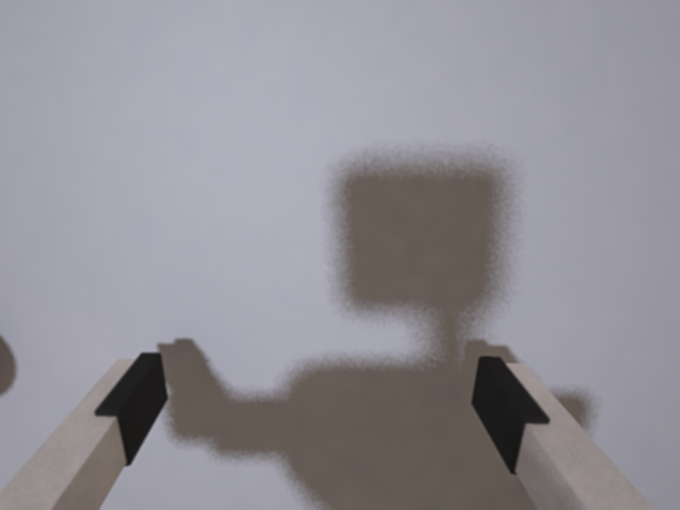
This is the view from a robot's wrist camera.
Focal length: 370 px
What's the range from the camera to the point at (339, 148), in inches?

4 in

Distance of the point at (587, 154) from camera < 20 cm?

yep

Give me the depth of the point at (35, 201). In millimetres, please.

94 mm

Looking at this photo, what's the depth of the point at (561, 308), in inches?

5 in

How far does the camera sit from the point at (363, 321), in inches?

4 in

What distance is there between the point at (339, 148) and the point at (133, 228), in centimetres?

6 cm

